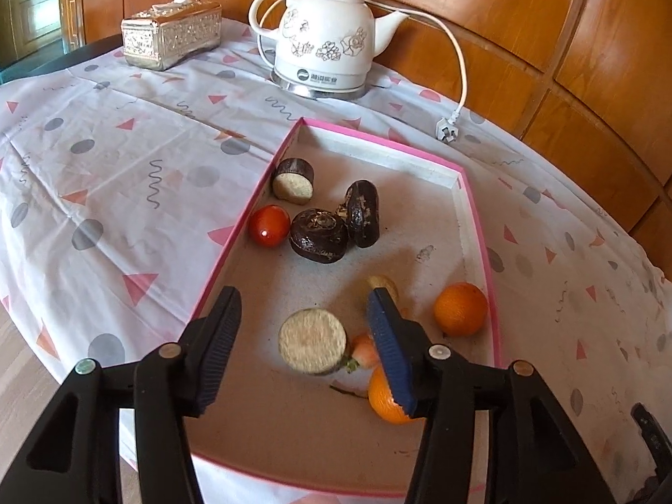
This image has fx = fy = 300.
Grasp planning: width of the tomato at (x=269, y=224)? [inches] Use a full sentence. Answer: A grasp on the tomato at (x=269, y=224) requires a jaw opening of about 1.2 in.
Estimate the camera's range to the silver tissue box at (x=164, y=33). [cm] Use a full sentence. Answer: The silver tissue box at (x=164, y=33) sits 38.2 cm from the camera.
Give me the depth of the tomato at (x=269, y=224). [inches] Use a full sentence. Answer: Measured from the camera, the tomato at (x=269, y=224) is 7.8 in away.
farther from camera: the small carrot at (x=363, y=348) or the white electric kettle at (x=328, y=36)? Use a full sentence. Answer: Comparing the white electric kettle at (x=328, y=36) and the small carrot at (x=363, y=348), the more distant object is the white electric kettle.
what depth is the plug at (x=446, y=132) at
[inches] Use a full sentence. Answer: The range from the camera to the plug at (x=446, y=132) is 14.9 in.
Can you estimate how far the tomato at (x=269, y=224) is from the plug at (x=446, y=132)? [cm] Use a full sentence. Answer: A straight line from the plug at (x=446, y=132) to the tomato at (x=269, y=224) would be 31.5 cm long.
